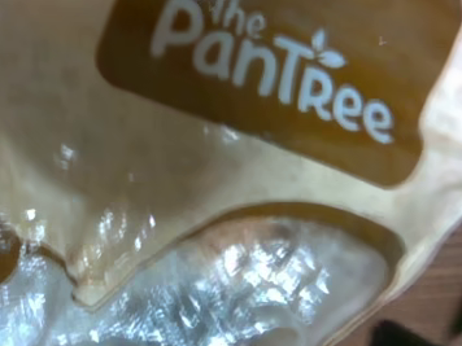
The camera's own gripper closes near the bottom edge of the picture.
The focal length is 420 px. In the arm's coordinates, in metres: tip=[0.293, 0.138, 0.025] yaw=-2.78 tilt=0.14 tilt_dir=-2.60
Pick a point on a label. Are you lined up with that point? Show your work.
Label: pixel (287, 44)
Spot straight below the gripper: (168, 320)
Offset right in the image: about 0.024 m
Offset up in the image: about 0.061 m
Image right, in the arm's axes = (cos(yaw), sin(yaw)) = (cos(-2.78), sin(-2.78)) = (-0.935, -0.354)
Image up, in the arm's axes = (-sin(yaw), cos(yaw)) = (0.354, -0.935)
Move = offset right * image right + offset up * image up = 0.024 * (-0.935, -0.354) + 0.061 * (0.354, -0.935) = (-0.001, -0.066) m
New position = tip + move = (0.293, 0.138) + (-0.001, -0.066) = (0.292, 0.072) m
Length of the move = sqrt((-0.001)^2 + (-0.066)^2) = 0.066 m
Lined up (within 0.02 m)? 0.066 >= 0.02, so no
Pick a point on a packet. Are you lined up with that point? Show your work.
Packet: pixel (155, 101)
Spot straight below the gripper: (168, 320)
Offset right in the image: about -0.002 m
Offset up in the image: about 0.052 m
Image right, in the arm's axes = (cos(yaw), sin(yaw)) = (cos(-2.78), sin(-2.78)) = (-0.935, -0.354)
Image up, in the arm's axes = (-sin(yaw), cos(yaw)) = (0.354, -0.935)
Move = offset right * image right + offset up * image up = -0.002 * (-0.935, -0.354) + 0.052 * (0.354, -0.935) = (0.020, -0.048) m
New position = tip + move = (0.293, 0.138) + (0.020, -0.048) = (0.313, 0.090) m
Length of the move = sqrt(0.020^2 + (-0.048)^2) = 0.052 m
Lined up (within 0.02 m)? 0.052 >= 0.02, so no
